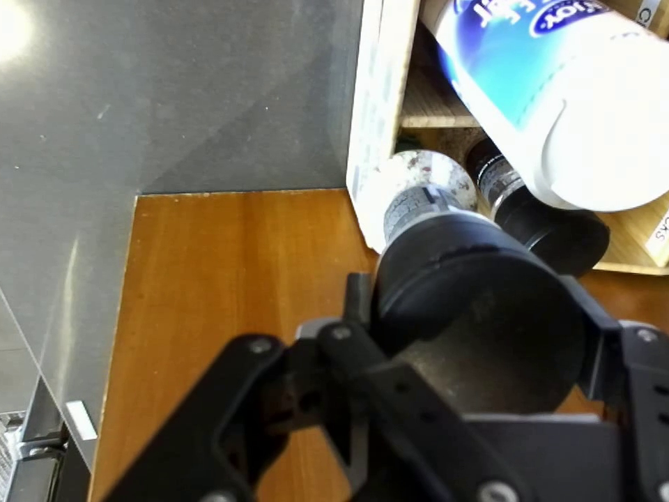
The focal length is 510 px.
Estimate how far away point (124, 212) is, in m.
0.405
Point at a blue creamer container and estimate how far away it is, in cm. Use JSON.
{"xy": [579, 89], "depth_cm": 19.4}
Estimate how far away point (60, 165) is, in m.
0.367
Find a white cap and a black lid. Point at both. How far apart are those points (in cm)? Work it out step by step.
White cap: pixel (619, 123), depth: about 19.7 cm
Black lid: pixel (563, 234), depth: about 29.9 cm
Gap in the image plane: about 4.3 cm
Depth gap = 29.9 - 19.7 = 10.2 cm
Distance = sqrt(gap in the image plane^2 + depth gap^2) = sqrt(4.3^2 + 10.2^2) = 11.1 cm
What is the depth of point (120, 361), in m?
0.283
